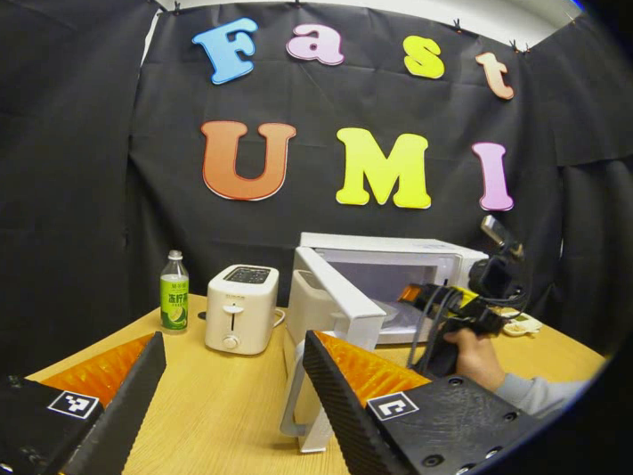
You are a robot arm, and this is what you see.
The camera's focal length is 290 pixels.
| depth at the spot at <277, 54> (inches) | 33.0 |
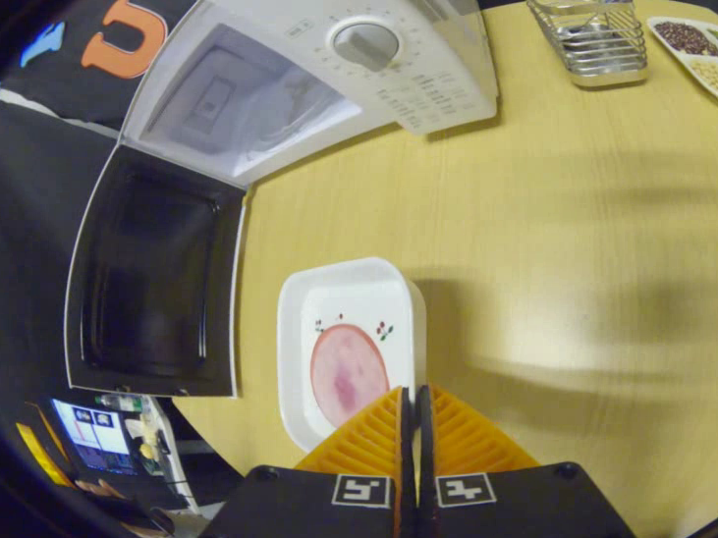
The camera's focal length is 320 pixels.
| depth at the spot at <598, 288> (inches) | 5.7 |
